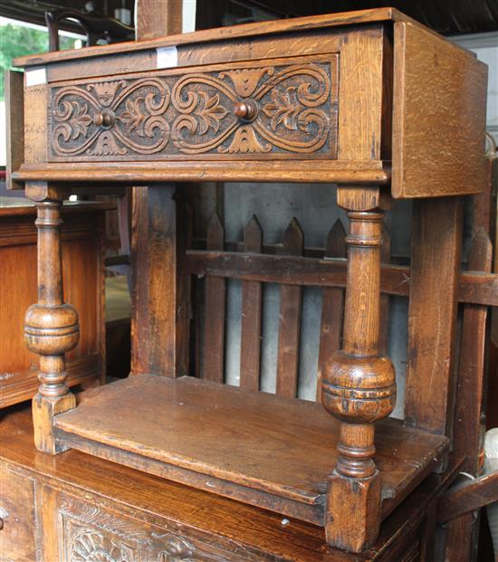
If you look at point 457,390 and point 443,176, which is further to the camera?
point 457,390

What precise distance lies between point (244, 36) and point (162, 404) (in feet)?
2.83

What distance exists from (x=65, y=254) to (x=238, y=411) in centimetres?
67

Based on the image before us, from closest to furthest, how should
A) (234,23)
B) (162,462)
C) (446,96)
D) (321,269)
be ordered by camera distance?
(446,96), (162,462), (321,269), (234,23)

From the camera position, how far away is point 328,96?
1.02 m

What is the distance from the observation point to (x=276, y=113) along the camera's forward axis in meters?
1.07

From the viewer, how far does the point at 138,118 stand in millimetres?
1230

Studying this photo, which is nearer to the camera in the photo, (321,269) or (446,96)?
(446,96)

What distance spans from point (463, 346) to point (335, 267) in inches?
14.3

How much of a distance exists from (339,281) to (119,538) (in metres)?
0.79

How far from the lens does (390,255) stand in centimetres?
164

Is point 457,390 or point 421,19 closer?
point 457,390

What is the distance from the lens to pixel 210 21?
2131mm

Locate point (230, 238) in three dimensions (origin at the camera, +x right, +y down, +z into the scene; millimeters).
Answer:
(-53, -123, 1930)

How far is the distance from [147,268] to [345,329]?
2.82ft

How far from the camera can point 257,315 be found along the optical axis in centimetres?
184

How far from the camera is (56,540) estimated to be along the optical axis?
142 centimetres

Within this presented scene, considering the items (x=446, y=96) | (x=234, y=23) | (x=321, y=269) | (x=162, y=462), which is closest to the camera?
(x=446, y=96)

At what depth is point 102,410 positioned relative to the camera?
153 centimetres

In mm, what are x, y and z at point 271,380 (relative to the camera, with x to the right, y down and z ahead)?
(64, 286, 1922)

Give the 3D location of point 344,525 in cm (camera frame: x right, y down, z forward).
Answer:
(16, 40, 109)

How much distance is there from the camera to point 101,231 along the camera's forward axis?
1893 mm

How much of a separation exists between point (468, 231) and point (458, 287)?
0.52 ft
